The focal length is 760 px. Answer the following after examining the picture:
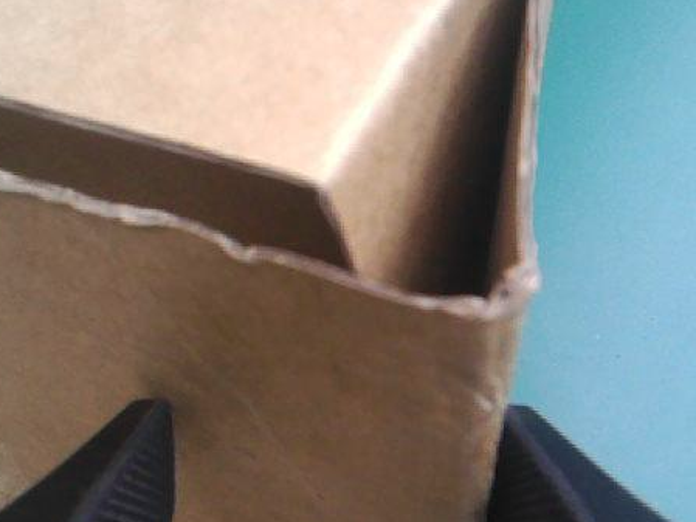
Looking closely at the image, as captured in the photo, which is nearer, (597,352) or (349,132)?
(349,132)

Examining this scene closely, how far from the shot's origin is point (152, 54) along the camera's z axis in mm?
105

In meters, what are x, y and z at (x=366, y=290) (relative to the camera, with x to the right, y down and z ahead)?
(0.002, 0.003, 0.083)

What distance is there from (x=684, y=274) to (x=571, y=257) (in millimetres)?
39

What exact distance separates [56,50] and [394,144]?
50mm

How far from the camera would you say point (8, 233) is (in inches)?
4.19

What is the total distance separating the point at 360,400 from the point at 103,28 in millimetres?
64

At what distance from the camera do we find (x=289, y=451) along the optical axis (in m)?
0.117

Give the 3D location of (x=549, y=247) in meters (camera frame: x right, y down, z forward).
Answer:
(0.077, -0.005, 0.295)

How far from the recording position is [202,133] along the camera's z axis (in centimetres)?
9.7

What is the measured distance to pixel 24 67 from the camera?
10.6cm

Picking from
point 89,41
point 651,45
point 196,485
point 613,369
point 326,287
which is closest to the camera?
point 326,287

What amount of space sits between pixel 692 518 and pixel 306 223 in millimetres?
203

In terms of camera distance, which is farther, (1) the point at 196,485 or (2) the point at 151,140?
(1) the point at 196,485

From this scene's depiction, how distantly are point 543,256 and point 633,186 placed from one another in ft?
0.151

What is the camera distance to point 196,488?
14.4 centimetres

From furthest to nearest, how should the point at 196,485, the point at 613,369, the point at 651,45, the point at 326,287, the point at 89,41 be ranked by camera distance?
the point at 651,45, the point at 613,369, the point at 196,485, the point at 89,41, the point at 326,287

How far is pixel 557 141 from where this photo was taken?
1.040ft

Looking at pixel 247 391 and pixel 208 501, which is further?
pixel 208 501

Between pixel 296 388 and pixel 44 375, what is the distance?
0.061m

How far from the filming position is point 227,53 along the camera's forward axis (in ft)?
0.343

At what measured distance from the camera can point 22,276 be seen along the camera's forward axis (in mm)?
114

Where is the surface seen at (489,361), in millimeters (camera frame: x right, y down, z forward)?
(16, 11, 85)
